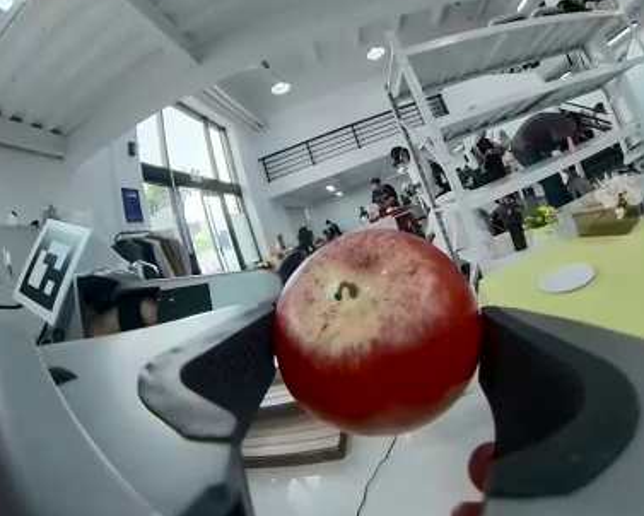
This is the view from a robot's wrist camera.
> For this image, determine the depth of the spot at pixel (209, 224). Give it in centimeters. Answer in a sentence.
I'd say 514 centimetres.
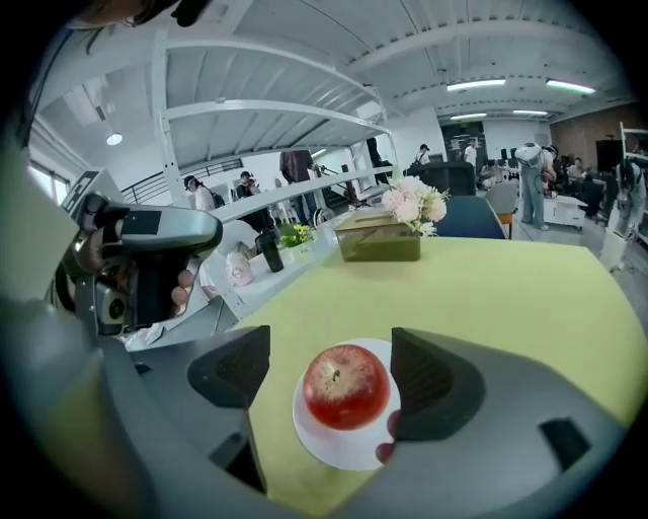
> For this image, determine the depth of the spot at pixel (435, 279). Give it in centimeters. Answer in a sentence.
I'd say 27 centimetres.
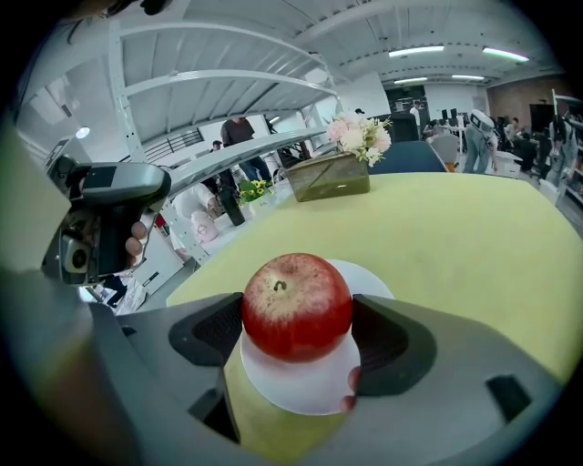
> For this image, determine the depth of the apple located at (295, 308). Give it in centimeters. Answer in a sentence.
I'd say 6 centimetres.
